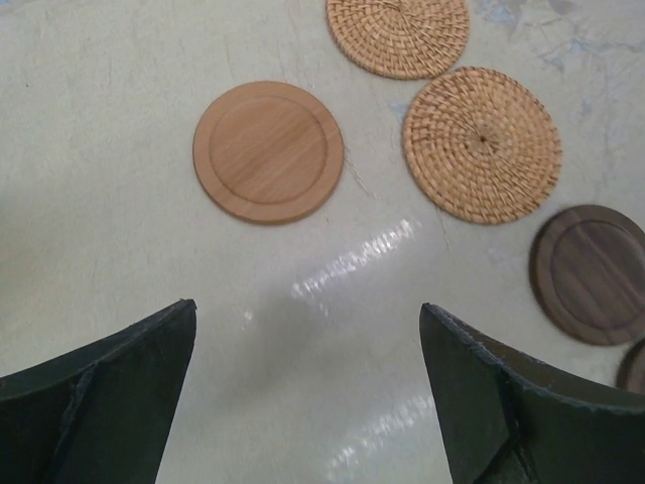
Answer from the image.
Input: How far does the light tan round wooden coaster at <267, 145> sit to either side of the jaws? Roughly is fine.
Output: Roughly 3 centimeters left.
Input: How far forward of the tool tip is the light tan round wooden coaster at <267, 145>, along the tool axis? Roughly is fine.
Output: 12 centimeters more.
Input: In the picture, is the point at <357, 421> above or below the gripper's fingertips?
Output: The point at <357, 421> appears below the gripper's fingertips in the picture.
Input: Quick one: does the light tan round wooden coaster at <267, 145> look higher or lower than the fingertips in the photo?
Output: The light tan round wooden coaster at <267, 145> is higher in the photo.
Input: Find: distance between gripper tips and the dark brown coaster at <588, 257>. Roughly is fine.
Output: Looks like 20 centimeters.
